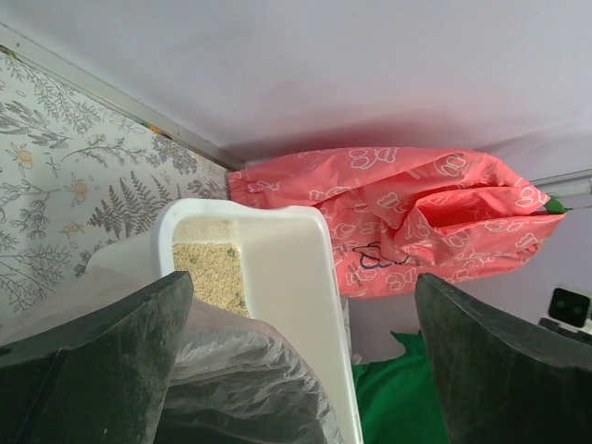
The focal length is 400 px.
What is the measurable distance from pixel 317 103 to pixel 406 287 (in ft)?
1.57

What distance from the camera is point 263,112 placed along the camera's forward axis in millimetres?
556

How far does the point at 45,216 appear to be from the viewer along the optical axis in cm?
38.2

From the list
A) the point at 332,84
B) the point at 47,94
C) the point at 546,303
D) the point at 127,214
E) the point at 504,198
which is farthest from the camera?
the point at 546,303

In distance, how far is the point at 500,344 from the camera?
83mm

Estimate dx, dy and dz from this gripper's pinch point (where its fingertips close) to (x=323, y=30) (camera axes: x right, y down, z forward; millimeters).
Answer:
(26, -218, 262)

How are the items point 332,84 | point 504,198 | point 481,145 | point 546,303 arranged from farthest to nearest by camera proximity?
point 546,303 > point 481,145 > point 504,198 > point 332,84

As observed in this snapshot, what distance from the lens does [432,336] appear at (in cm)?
12.7

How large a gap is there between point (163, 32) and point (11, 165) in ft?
0.63

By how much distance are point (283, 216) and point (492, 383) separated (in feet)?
1.35

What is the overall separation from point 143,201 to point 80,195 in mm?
81

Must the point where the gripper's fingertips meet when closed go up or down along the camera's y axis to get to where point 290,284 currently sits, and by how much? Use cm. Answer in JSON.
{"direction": "down", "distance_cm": 6.8}

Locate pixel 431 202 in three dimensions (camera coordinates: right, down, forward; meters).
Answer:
(0.204, -0.030, 0.589)

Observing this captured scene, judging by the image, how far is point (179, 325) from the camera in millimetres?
137

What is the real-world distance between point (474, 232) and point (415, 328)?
14.77 inches

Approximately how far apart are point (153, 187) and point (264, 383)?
0.36 metres

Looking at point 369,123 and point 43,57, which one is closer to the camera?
point 43,57

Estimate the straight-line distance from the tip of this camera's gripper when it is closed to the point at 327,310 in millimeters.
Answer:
411

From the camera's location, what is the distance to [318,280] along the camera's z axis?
54.9 cm

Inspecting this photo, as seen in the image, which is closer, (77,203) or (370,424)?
(77,203)

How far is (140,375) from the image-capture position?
105mm

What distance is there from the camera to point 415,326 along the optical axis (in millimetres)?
908

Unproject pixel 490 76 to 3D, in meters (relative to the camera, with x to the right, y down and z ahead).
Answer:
(0.248, -0.185, 0.496)

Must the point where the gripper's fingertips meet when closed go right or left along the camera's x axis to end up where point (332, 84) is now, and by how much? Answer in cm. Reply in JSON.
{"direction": "right", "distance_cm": 4.4}

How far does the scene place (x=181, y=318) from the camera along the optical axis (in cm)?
14.0

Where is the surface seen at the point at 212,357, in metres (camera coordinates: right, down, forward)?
(-0.037, 0.060, 0.177)
